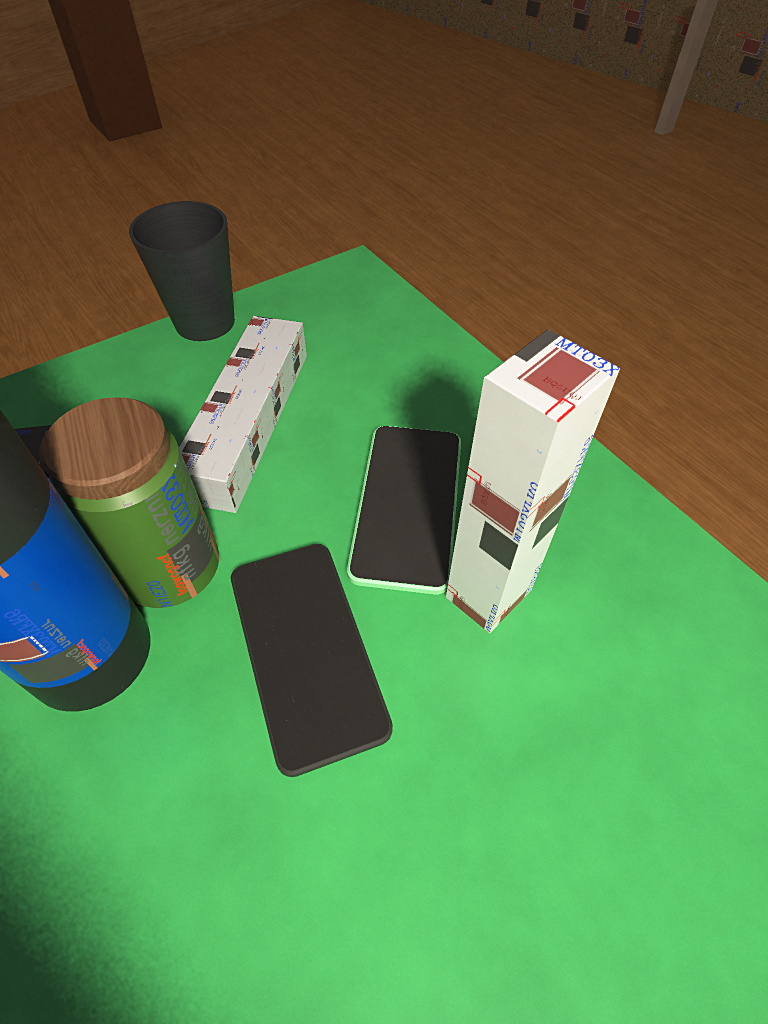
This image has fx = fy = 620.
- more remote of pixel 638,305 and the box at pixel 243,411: Pixel 638,305.
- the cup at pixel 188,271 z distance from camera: 51.0 cm.
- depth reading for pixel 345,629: 39.5 cm.
